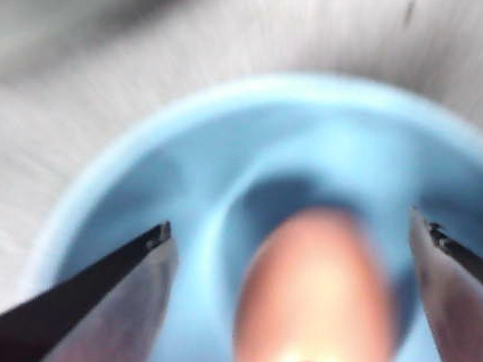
### which way does the plate located at [150, 194] need to move to get to the brownish-orange egg located at [317, 298]? left or right?
right

### Moving the plate located at [150, 194] toward the brownish-orange egg located at [317, 298]: up or down, as seen in the picture?
down

